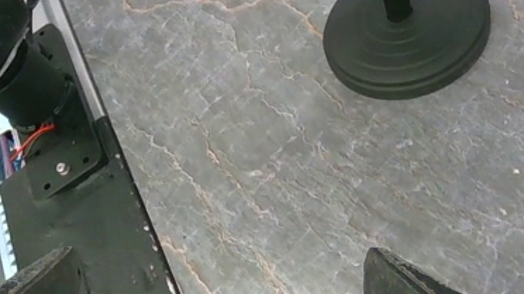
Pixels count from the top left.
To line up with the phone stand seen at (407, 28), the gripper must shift right.
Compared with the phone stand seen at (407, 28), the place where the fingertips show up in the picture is lower.
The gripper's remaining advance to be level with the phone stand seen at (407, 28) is 0.240 m.
